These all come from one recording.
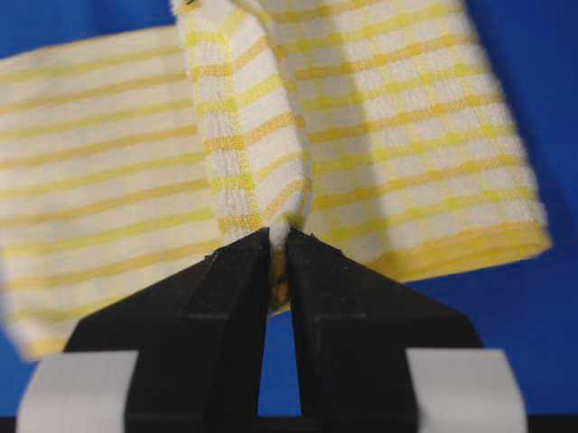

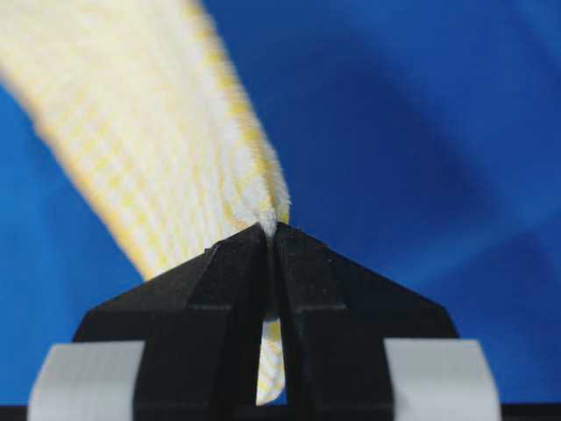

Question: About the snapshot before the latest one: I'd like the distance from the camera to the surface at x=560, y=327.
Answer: 8.8 inches

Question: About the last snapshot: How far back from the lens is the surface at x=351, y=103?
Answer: 12.2 inches

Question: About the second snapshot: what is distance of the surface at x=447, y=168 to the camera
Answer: 11.2 inches

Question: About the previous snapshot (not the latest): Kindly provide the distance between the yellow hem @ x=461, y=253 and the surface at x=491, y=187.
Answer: 1.1 inches

